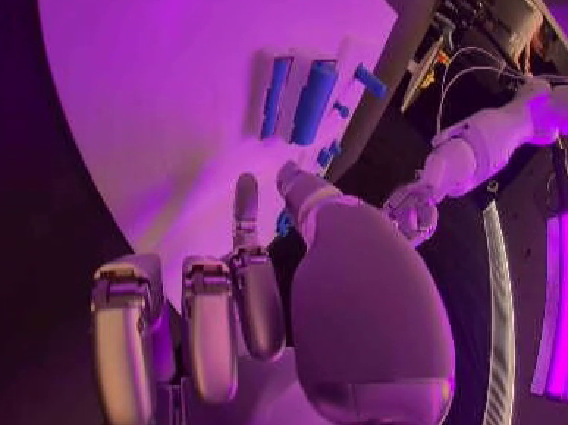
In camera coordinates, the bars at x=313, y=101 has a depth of 14.3 cm.
